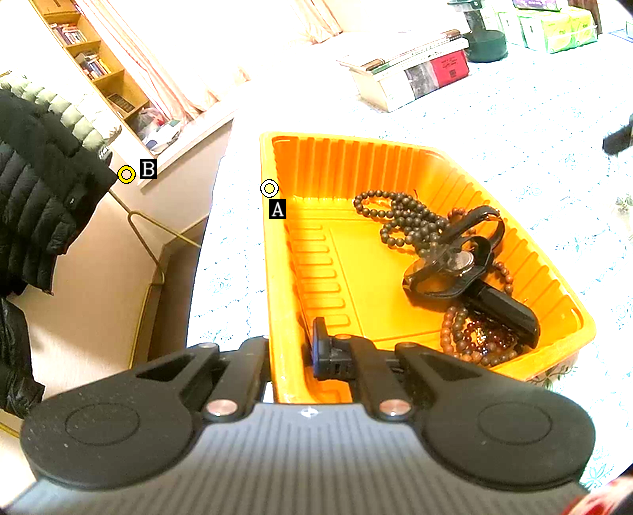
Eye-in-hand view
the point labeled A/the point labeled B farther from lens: The point labeled B
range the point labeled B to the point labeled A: 1554 millimeters
